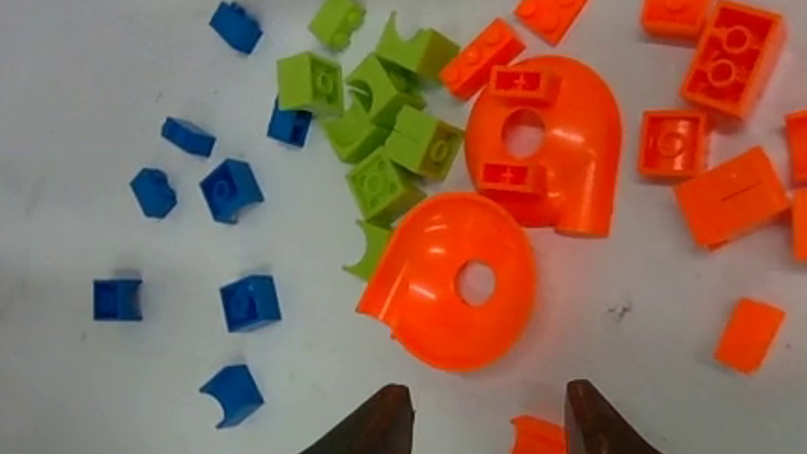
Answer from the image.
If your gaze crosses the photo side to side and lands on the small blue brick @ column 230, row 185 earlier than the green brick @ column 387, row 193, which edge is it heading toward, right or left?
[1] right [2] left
[1] right

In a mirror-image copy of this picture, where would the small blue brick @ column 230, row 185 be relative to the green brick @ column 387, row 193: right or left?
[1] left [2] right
[2] right

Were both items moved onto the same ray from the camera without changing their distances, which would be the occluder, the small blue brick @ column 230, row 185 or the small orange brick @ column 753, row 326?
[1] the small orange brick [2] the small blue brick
[1] the small orange brick

